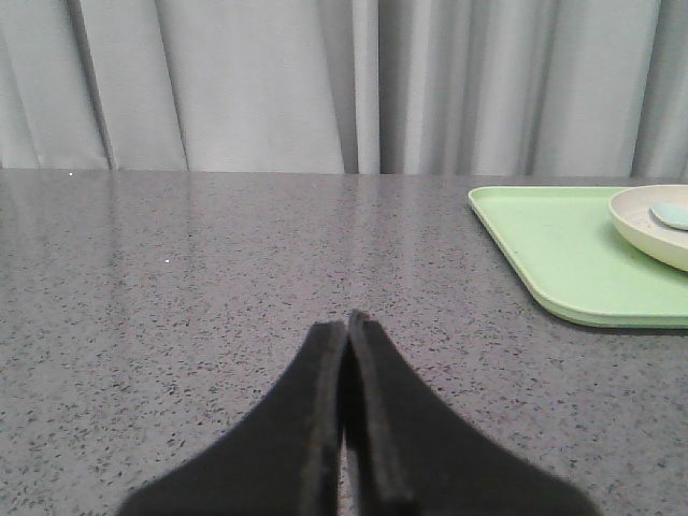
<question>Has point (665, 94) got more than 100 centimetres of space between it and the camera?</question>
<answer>No</answer>
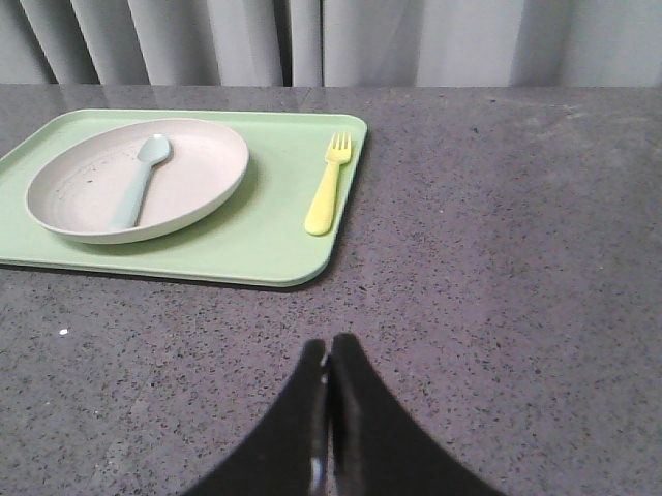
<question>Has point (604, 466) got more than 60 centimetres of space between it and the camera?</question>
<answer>No</answer>
